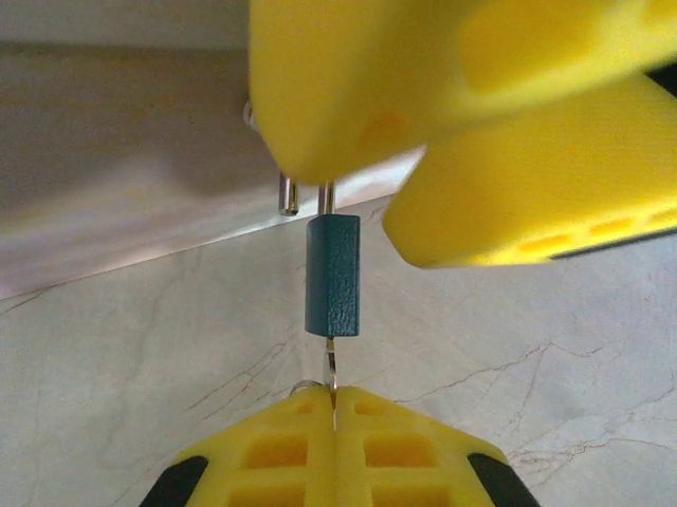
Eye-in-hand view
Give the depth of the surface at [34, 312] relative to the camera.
4.0 inches
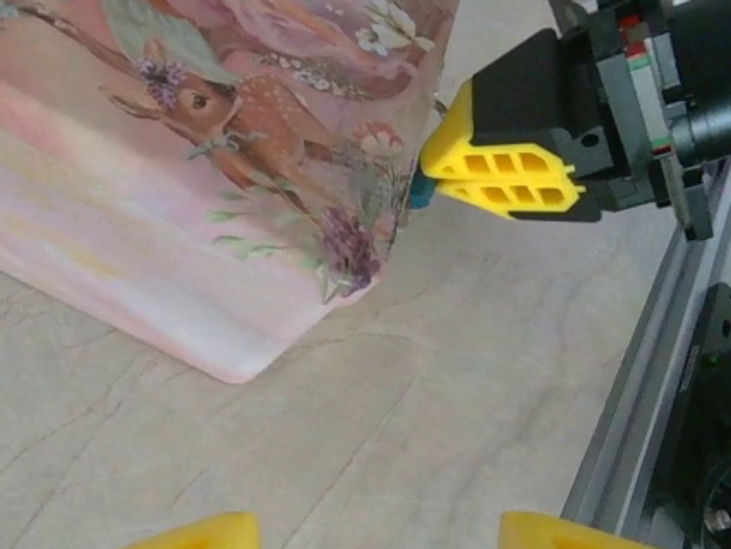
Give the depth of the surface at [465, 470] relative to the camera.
11.1 inches
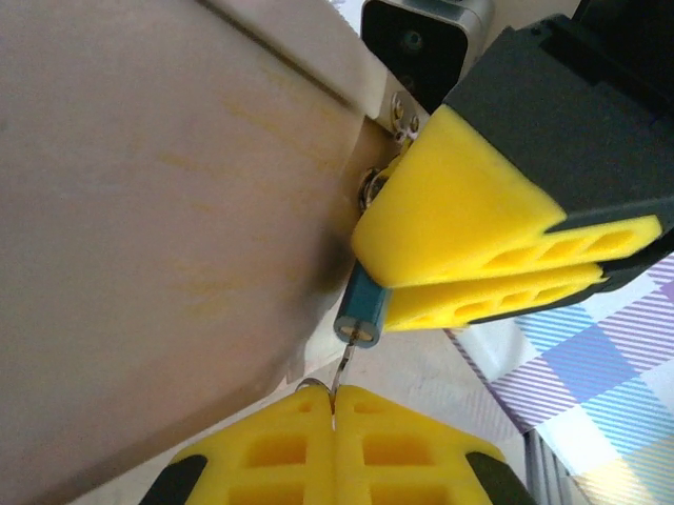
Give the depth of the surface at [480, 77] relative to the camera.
3.6 inches
